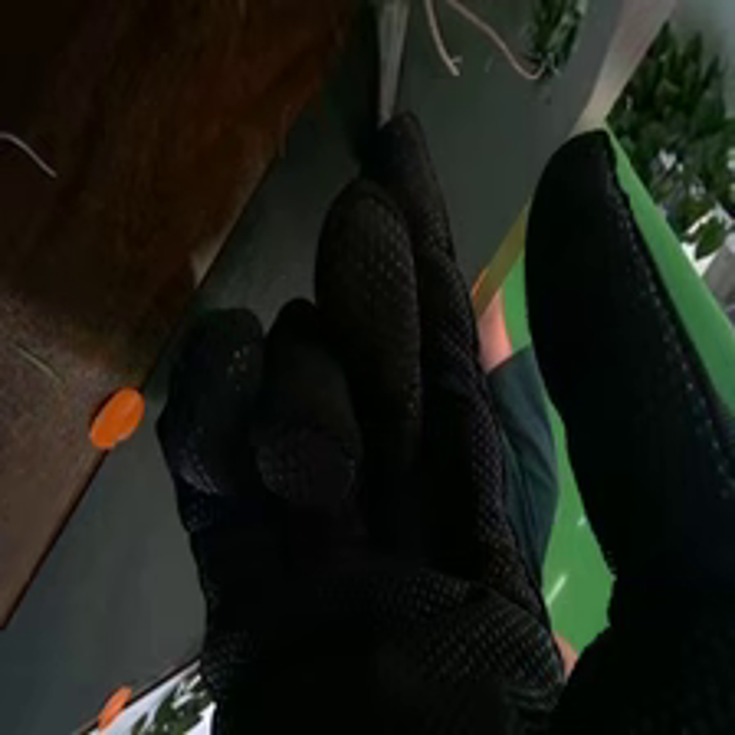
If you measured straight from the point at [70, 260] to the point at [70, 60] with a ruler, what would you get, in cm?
2.5 cm

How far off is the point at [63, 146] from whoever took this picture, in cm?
6.4 cm

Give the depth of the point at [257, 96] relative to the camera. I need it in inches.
3.4 in

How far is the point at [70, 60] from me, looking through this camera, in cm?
5.9 cm

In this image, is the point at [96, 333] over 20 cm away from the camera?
no

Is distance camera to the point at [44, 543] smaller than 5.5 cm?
no

